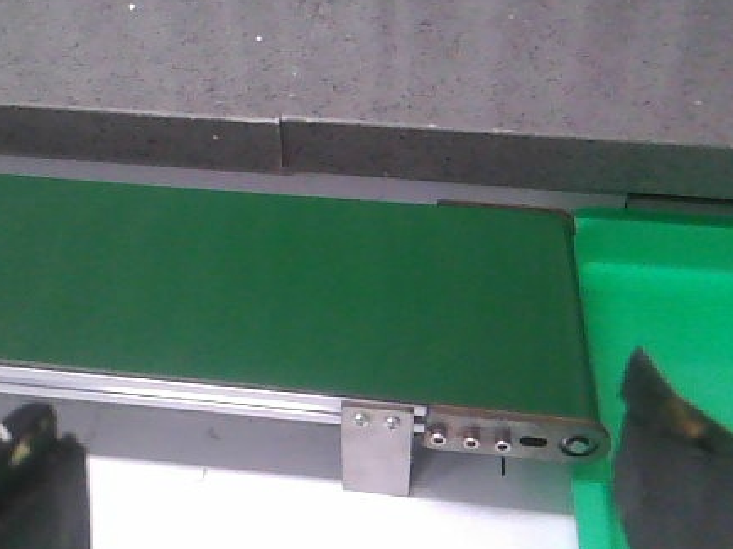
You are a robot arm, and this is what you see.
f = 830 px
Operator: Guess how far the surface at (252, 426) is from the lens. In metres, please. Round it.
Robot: 0.46 m
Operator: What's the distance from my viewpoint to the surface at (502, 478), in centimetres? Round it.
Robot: 44 cm
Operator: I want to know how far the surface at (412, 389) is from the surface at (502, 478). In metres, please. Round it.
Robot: 0.09 m
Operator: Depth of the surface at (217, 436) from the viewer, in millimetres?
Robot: 456 mm
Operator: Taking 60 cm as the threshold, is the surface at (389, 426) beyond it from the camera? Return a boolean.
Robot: false
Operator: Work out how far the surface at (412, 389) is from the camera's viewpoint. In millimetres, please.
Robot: 391 mm
